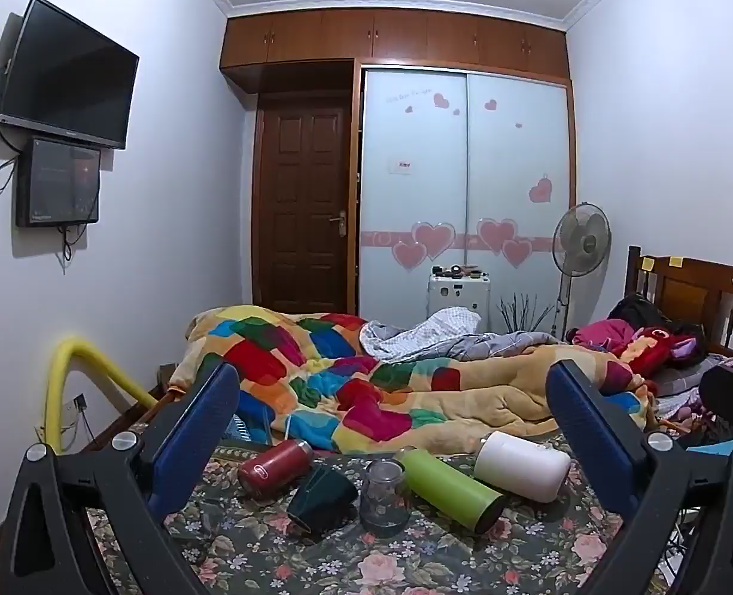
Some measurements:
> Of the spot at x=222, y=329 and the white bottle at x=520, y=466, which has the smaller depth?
the white bottle at x=520, y=466
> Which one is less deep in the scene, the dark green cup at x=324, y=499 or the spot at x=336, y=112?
the dark green cup at x=324, y=499
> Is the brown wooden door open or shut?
The brown wooden door is shut.
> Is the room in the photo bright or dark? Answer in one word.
Bright
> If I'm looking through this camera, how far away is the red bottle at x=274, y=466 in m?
about 0.50 m
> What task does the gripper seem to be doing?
Picking up or sorting drink containers
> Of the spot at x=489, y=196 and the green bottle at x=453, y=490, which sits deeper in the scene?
the spot at x=489, y=196
